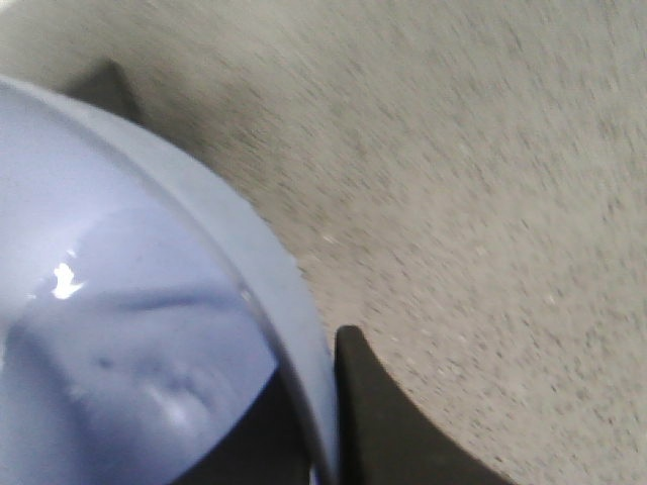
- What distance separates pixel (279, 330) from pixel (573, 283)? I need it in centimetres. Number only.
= 21.2
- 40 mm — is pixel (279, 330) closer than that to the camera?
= no
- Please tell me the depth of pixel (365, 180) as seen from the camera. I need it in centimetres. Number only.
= 29.4
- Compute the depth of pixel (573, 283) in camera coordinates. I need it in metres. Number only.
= 0.258
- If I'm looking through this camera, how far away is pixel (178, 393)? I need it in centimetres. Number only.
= 16.0
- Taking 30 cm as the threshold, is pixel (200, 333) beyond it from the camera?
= no
